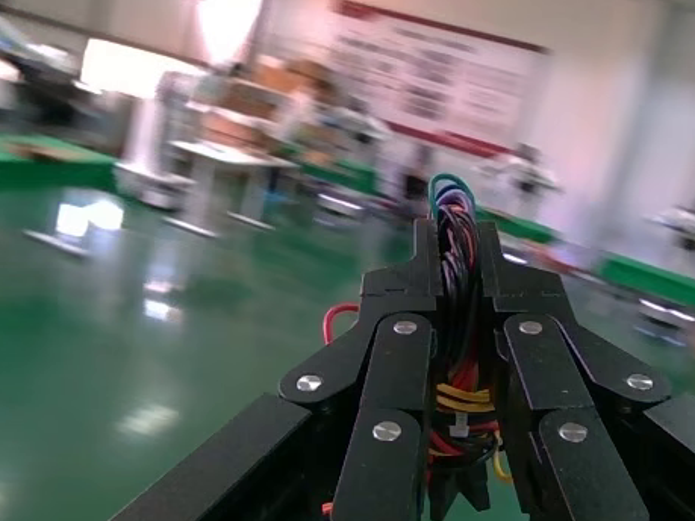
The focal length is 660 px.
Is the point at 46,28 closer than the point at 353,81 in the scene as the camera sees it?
Yes

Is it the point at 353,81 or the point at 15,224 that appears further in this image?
the point at 353,81

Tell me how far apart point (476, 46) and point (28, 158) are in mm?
4889

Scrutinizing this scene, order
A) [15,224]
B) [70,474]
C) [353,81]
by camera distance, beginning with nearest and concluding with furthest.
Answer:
[70,474], [15,224], [353,81]

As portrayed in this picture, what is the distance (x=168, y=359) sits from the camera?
308.8 cm

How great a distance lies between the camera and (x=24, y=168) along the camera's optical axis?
3.803 m

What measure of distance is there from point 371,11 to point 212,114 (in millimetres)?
2610

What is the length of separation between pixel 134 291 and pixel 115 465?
1531 mm

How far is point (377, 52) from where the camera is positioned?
753.1 cm

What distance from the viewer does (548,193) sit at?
6967 mm

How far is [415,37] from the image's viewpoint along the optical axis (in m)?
7.329

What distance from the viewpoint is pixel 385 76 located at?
296.76 inches

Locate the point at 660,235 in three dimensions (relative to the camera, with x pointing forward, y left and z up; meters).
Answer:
(6.545, -3.246, 0.254)

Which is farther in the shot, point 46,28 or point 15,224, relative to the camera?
point 46,28

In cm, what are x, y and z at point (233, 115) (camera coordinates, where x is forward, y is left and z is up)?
(604.4, 101.0, 130.9)

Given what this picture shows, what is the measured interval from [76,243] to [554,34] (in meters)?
5.112

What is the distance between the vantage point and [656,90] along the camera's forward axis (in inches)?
251.20

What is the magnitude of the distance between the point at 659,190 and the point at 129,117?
5.250 metres

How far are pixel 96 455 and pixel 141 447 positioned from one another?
0.502ft

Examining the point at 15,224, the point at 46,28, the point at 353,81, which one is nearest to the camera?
the point at 15,224

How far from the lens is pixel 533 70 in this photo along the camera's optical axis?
6.864m

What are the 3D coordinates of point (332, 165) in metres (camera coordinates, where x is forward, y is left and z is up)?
(6.743, 0.140, 0.965)

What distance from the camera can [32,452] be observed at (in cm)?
232.1
